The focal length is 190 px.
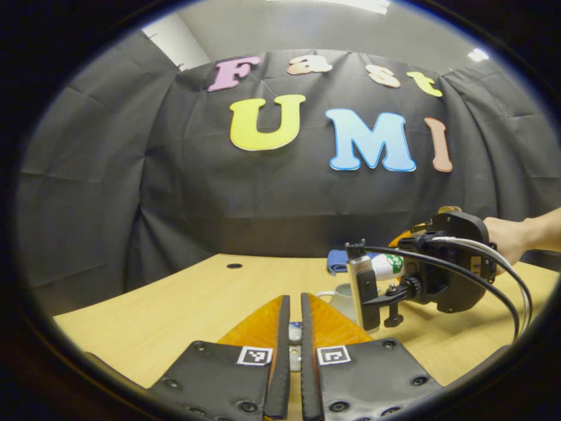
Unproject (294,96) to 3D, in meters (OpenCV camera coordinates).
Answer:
(0.054, -0.600, 0.715)

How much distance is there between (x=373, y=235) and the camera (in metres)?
0.68

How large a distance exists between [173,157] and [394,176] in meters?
0.97

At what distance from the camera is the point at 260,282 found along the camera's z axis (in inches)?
19.59

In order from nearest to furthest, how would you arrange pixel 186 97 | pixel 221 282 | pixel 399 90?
pixel 221 282
pixel 399 90
pixel 186 97

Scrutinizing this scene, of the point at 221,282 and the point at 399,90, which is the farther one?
the point at 399,90

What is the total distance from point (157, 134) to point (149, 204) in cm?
41.4

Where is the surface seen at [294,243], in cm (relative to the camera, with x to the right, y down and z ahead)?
(5.7, 15.1, 73.9)

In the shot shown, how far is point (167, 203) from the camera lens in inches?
29.30

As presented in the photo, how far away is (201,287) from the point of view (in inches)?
17.22

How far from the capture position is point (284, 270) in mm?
597

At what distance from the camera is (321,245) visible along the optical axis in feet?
2.37

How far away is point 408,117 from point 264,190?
79.6cm

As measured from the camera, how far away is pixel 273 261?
705mm

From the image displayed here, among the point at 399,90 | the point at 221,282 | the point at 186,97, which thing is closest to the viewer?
the point at 221,282

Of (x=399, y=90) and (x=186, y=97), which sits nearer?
(x=399, y=90)

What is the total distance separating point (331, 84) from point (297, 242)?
87.3 cm

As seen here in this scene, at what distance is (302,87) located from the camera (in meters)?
0.71

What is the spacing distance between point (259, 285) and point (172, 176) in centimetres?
65.5

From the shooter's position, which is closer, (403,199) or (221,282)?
(221,282)

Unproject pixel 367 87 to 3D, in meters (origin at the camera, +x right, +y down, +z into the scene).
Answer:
(0.423, -0.711, 0.664)

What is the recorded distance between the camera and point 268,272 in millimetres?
584

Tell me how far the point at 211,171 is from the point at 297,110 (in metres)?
0.47
